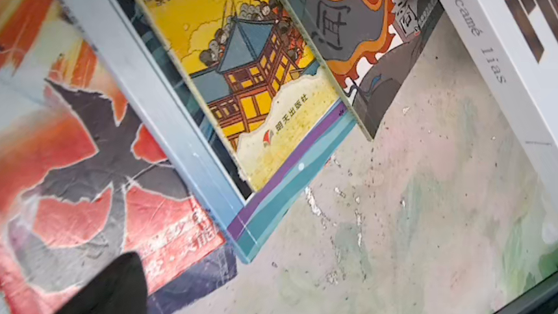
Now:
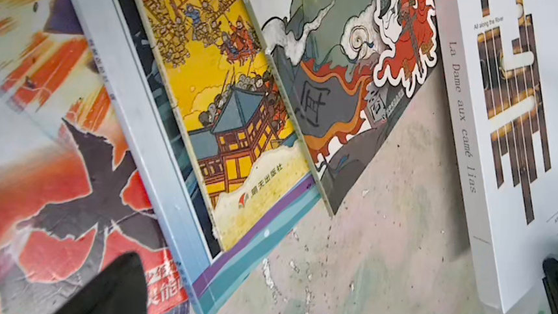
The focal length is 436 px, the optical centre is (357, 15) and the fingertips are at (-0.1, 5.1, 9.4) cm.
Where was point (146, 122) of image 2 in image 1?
[139, 70]
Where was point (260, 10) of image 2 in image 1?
out of view
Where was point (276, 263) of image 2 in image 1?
[320, 191]
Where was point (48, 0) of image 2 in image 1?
out of view
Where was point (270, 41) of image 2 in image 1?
out of view
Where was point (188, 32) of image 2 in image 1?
out of view
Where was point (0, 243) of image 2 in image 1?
[9, 216]
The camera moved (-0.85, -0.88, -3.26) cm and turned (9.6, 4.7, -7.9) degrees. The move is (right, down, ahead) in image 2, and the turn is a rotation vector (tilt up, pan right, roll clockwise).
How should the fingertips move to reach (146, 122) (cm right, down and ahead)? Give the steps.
Same point in image 1: (139, 70)
Lens distortion: small
Without the rotation = (139, 70) rotated by (-9.6, -4.7, 7.9) degrees = (73, 115)
Disparity in x = 73 - 146 = -73 px
Pixels from centre = 73 - 357 = -284 px
Depth = (focal length * move right - pixels from centre * move ahead) / disparity = (436 * (-0.85) - (-284) * (-3.26)) / (-73) = (-370.6 - 925.84) / (-73) = -1296.44 / (-73) = 17.8 cm
Right of the camera ~ -8.6 cm
Down from the camera ~ 4.0 cm
Offset = (right, down, depth) - fingertips = (-8.6, 4.0, 17.8) - (-0.1, 5.1, 9.4) = (-8.5, -1.1, 8.4) cm
Between the fingers? no
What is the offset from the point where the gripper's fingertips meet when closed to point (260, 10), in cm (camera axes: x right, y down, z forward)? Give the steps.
Same point in image 1: out of view, so can't triangulate
Estimated depth ~ 21.6 cm
Right of the camera = (x - centre x) * depth / focal length = (260 - 357) * 21.6 / 436 = -4.8 cm
Down from the camera = (y - centre y) * depth / focal length = (10 - 15) * 21.6 / 436 = -0.2 cm
Offset = (right, down, depth) - fingertips = (-4.8, -0.2, 21.6) - (-0.1, 5.1, 9.4) = (-4.7, -5.3, 12.2) cm
Between the fingers? no
